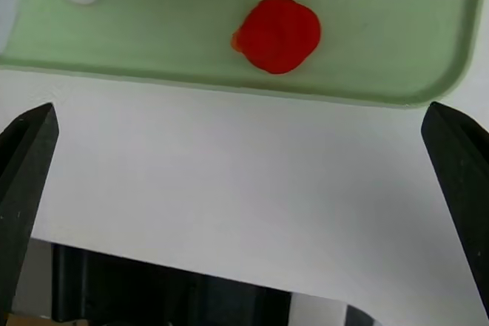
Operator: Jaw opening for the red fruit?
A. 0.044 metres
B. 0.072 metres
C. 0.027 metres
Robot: A.
